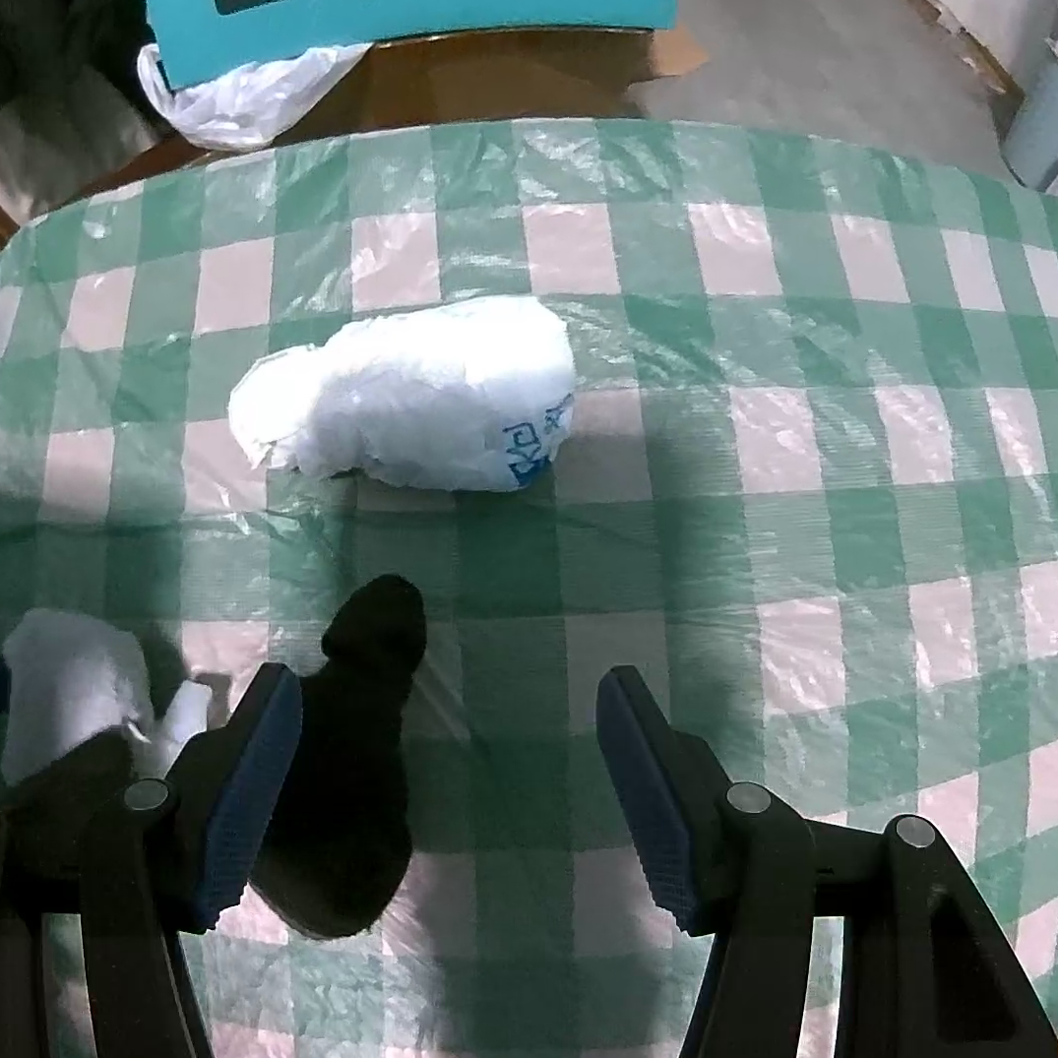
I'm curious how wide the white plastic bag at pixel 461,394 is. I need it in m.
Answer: 0.046 meters.
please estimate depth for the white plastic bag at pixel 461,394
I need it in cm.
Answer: 14.8 centimeters.
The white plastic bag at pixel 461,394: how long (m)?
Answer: 0.092 meters.
